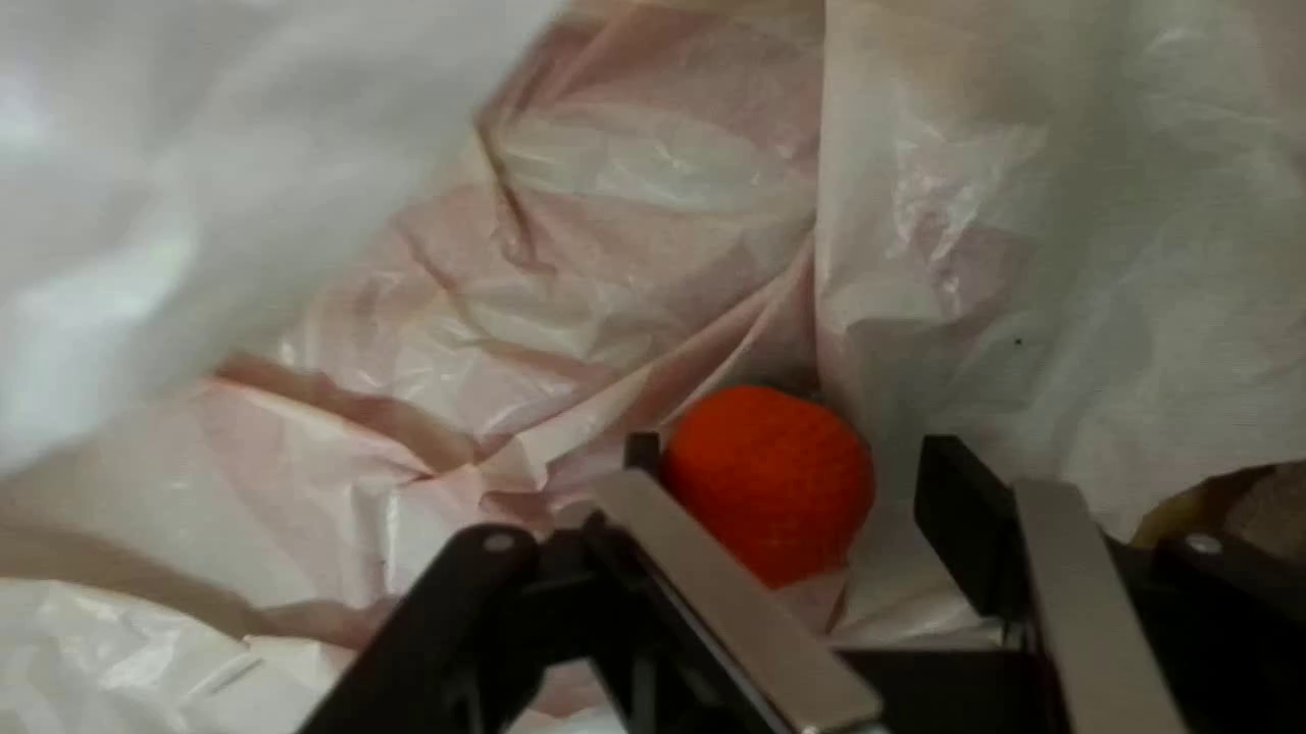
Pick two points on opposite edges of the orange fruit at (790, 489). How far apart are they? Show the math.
Physical span ≈ 4.1 cm
Edges: (698, 403), (849, 545)
Span in the image = √((849 − 698)² + (545 − 403)²) = 207 px
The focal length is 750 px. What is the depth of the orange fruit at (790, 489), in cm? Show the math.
Depth = focal length × physical span / span in the image = 750 × 4.1 / 207 = 14.9 cm
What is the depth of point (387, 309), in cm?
17.8
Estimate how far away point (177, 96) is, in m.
0.164
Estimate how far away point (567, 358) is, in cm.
17.3
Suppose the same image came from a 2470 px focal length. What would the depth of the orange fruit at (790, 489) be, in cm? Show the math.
Depth = focal length × physical span / span in the image = 2470 × 4.1 / 207 = 48.9 cm
